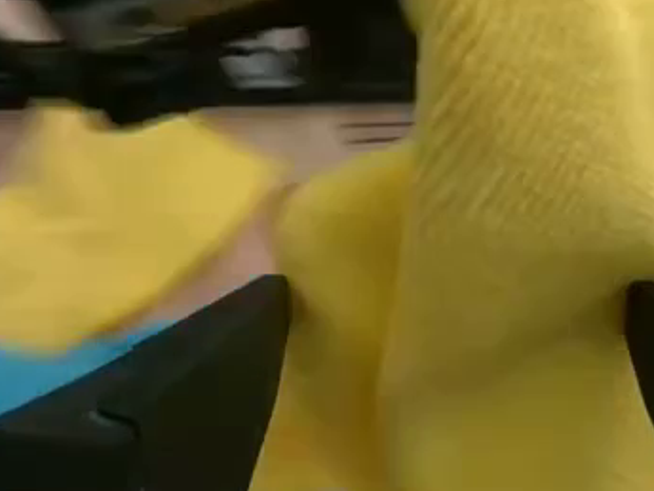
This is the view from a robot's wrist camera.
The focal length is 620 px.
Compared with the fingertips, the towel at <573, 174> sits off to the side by 1.5 cm right.
